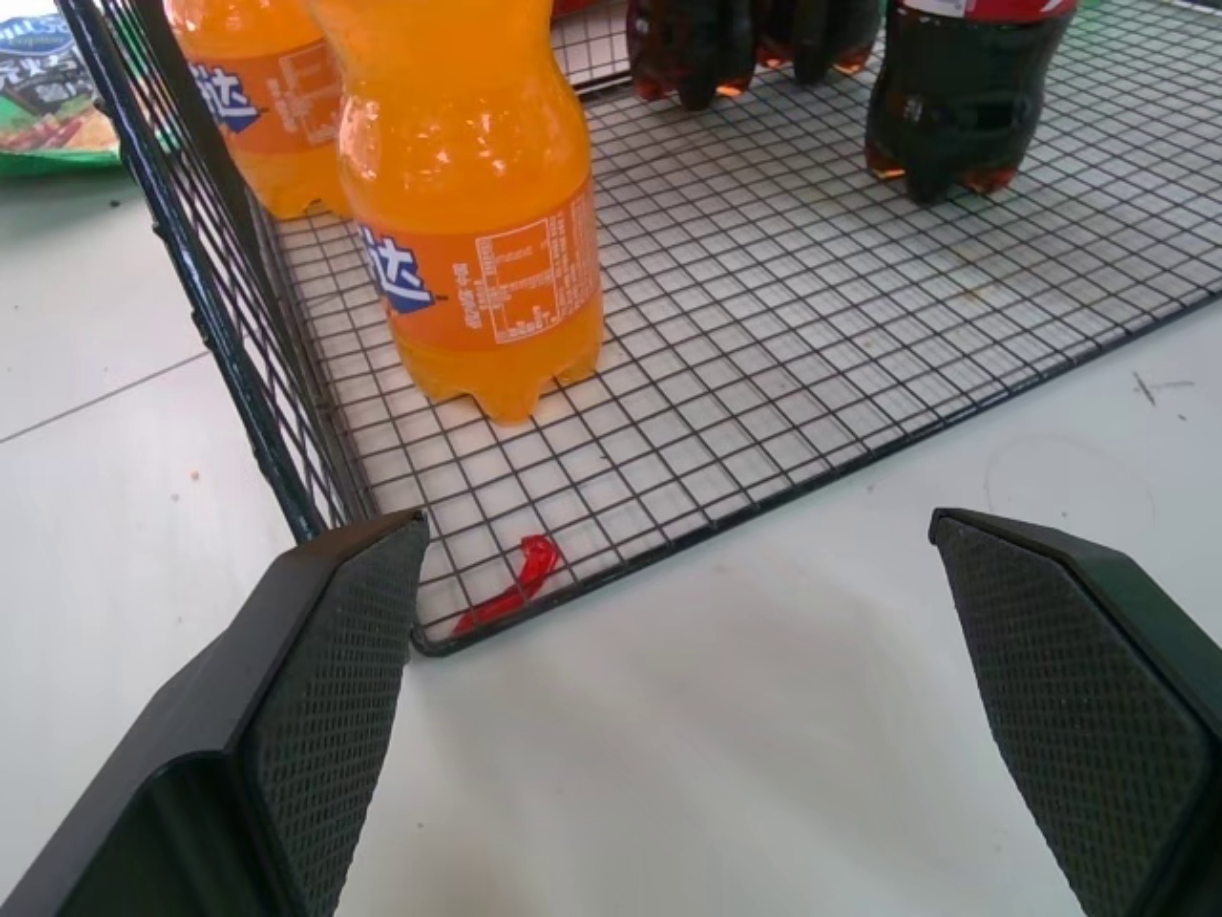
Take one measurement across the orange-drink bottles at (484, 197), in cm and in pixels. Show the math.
Real size ≈ 5.7 cm
Edge pixels: (357, 222), (590, 178)
Size in pixels = √((590 − 357)² + (222 − 178)²) = 237 px
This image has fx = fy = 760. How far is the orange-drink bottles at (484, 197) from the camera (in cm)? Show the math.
Distance = focal length × real size / size in pixels = 760 × 5.7 / 237 = 18.3 cm
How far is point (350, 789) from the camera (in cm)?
7.6
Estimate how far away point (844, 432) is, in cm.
21.0
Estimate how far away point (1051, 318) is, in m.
0.23
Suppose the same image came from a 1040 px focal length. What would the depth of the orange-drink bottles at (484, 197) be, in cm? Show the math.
Distance = focal length × real size / size in pixels = 1040 × 5.7 / 237 = 25.0 cm
